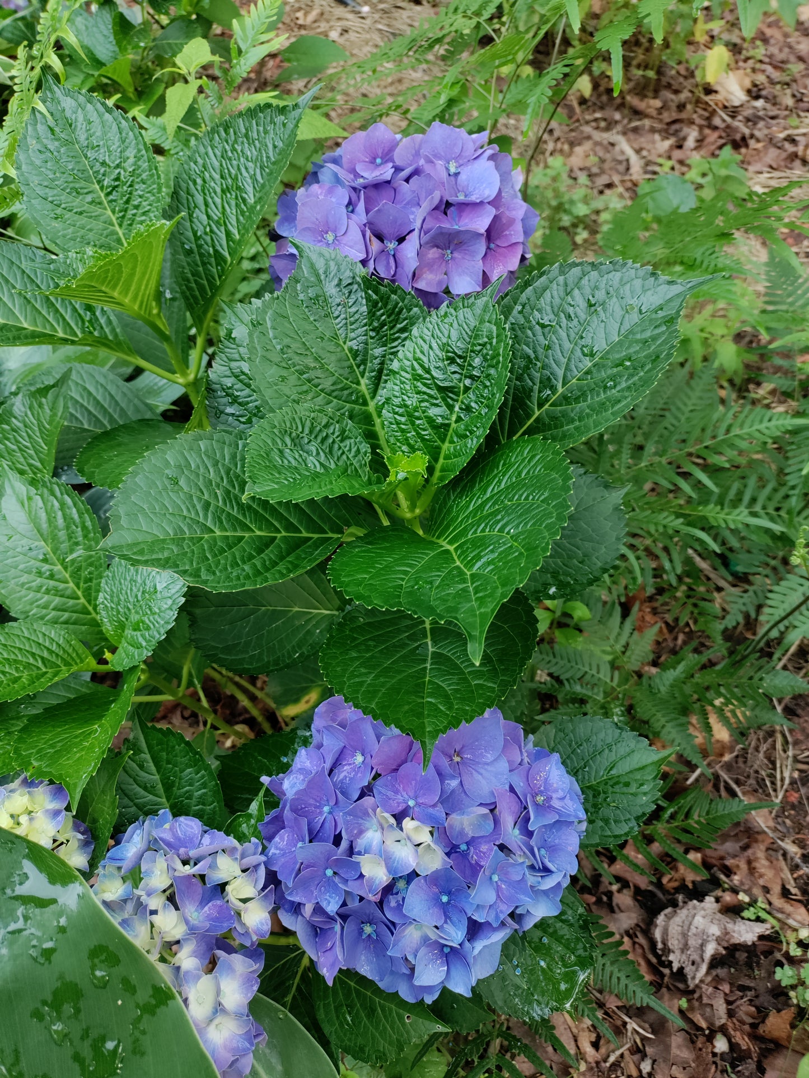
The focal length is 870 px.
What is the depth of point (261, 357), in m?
0.404
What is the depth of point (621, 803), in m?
0.471
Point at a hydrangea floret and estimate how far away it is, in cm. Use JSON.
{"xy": [421, 850], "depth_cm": 38.9}
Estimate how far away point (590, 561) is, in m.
0.444
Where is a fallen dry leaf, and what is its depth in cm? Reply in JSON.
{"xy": [699, 935], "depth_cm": 65.3}
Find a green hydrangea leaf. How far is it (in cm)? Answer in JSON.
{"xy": [218, 517], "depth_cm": 39.1}
